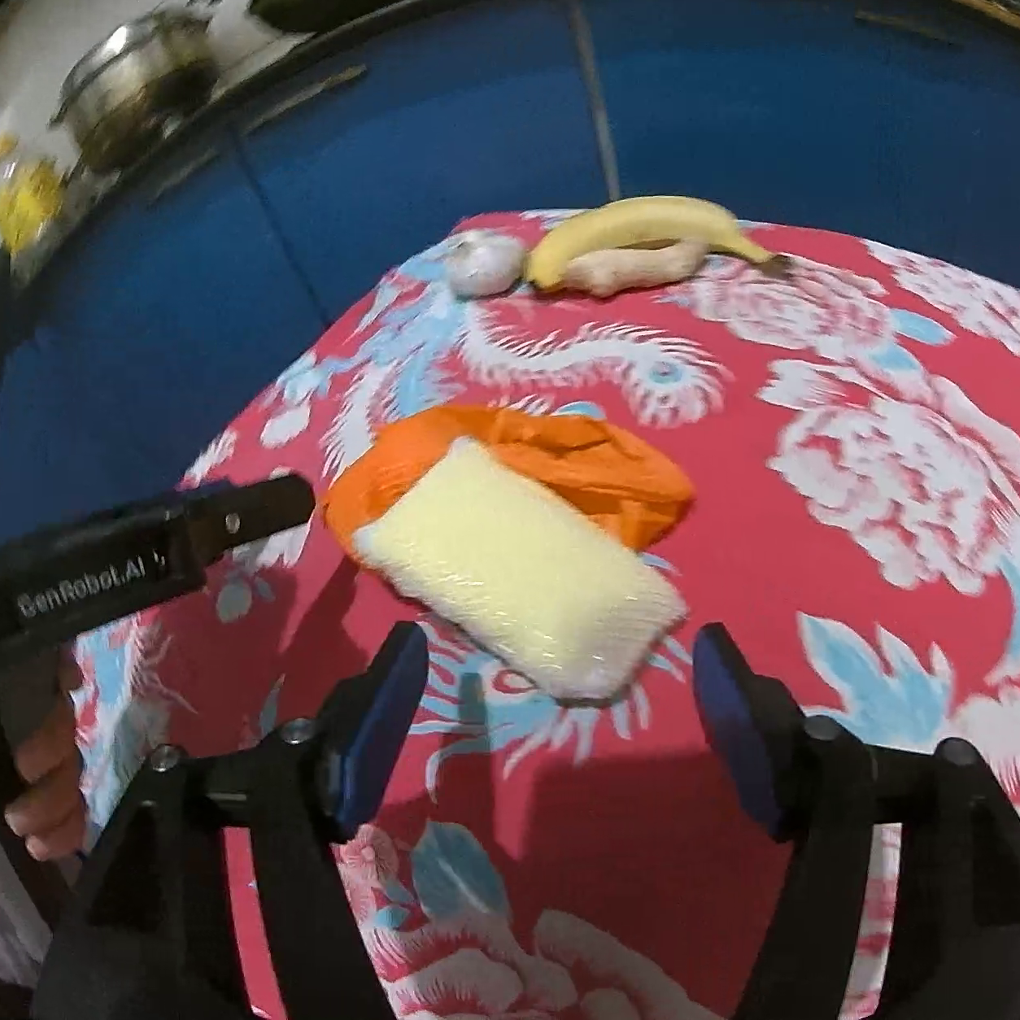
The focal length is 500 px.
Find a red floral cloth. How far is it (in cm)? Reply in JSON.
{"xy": [927, 529], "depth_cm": 14.7}
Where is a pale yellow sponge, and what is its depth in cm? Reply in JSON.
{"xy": [489, 547], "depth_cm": 13.8}
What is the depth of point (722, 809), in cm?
11.3
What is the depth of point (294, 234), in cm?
46.2
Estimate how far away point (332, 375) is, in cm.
28.8
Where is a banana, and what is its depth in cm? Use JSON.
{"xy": [634, 221], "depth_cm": 28.2}
